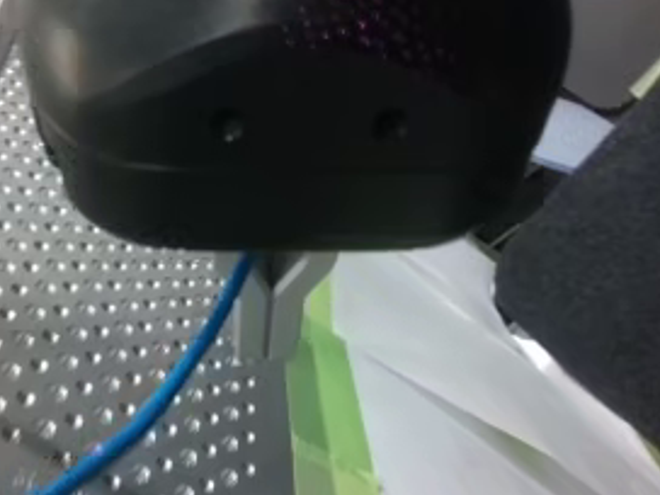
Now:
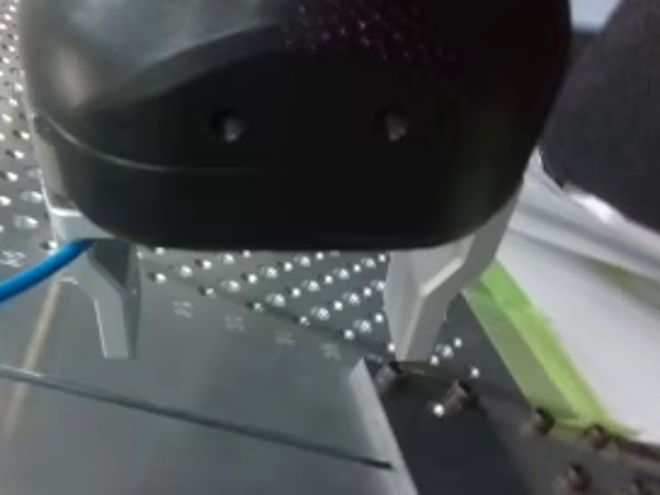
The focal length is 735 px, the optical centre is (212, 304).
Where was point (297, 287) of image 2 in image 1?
[83, 415]
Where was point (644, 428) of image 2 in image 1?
out of view
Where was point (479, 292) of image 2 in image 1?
[314, 444]
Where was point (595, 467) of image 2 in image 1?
out of view
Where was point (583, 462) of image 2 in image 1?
out of view
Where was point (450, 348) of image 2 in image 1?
out of view
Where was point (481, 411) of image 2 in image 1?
out of view
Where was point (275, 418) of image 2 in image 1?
out of view
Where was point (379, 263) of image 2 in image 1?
[208, 396]
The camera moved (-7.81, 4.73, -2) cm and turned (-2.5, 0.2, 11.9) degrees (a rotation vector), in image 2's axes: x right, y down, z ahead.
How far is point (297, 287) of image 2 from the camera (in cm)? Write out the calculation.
In image 1: (83, 415)
Lens distortion: small
With the camera's turn undone = (83, 415) rotated by (2.5, -0.2, -11.9) degrees = (103, 407)
Disparity in x = 103 - 297 = -194 px
Pixels from centre = 103 - 212 = -109 px
Depth = (focal length · move right - pixels from centre · move ahead) / disparity = (735 · (-7.81) - (-109) · (-2)) / (-194) = (-5740.35 - 218) / (-194) = -5958.35 / (-194) = 30.7 cm
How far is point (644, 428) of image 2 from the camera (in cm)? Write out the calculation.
In image 1: out of view, so can't triangulate
Depth ≈ 33.3 cm
